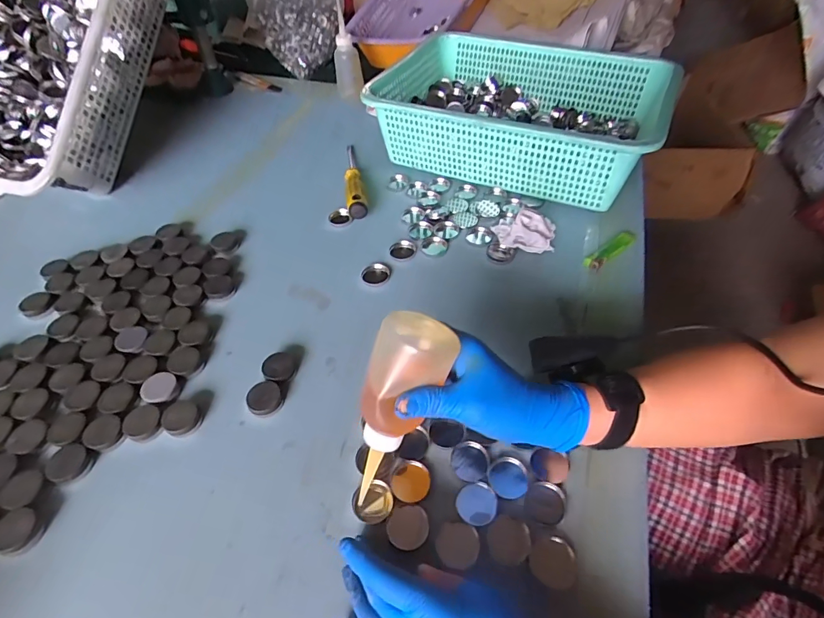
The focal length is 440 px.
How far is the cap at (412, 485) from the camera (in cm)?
37.0
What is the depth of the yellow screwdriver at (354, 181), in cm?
65.5
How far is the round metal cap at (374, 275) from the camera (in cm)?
53.5
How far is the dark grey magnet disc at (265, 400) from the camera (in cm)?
42.0
